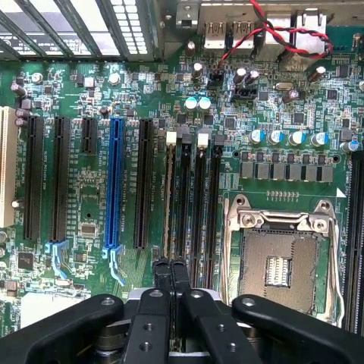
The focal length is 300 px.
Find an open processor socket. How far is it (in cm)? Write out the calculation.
Position in the image: (278, 265)
Opposite edges: (222, 256), (338, 263)
Size in pixels = sqrt((338 - 222)^2 + (263 - 256)^2) = 116 px
Real size ≈ 7.7 cm
Distance = focal length * real size / size in pixels = 300 * 7.7 / 116 = 19.9 cm
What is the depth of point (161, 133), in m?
0.212
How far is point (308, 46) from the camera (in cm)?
17.4
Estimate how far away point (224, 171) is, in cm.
20.8
